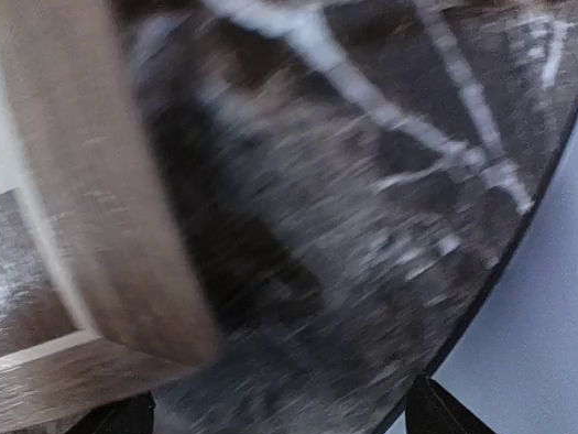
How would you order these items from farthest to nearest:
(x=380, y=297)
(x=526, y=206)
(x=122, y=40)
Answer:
(x=526, y=206), (x=380, y=297), (x=122, y=40)

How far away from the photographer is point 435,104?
115mm

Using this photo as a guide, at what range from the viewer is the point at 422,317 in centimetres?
13.6

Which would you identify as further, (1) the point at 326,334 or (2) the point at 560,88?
(2) the point at 560,88

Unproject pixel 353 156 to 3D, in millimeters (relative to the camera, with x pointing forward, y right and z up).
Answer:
(108, 19, 17)

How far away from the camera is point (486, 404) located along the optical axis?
16.2 centimetres

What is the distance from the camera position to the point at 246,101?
3.65 inches

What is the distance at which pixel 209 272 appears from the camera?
0.329 ft

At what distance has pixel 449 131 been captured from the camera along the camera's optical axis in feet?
0.393

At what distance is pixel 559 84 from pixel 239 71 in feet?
0.505

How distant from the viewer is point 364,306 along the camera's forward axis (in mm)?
123

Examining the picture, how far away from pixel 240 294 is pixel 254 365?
0.026 metres

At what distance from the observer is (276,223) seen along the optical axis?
10.4 centimetres

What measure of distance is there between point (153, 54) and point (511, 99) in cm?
13.1

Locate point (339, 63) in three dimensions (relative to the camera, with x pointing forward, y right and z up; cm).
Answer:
(9.9, 1.4, 4.3)

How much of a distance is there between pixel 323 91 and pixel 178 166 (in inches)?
1.73

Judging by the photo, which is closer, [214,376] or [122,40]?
[122,40]

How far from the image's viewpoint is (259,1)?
0.286 ft

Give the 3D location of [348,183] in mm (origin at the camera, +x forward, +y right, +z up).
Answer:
(109, 17, 10)

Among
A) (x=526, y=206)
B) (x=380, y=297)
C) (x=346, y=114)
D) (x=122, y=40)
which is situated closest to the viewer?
(x=122, y=40)

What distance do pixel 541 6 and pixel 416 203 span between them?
0.381ft

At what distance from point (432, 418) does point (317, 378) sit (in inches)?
1.95

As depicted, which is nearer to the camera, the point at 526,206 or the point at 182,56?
the point at 182,56
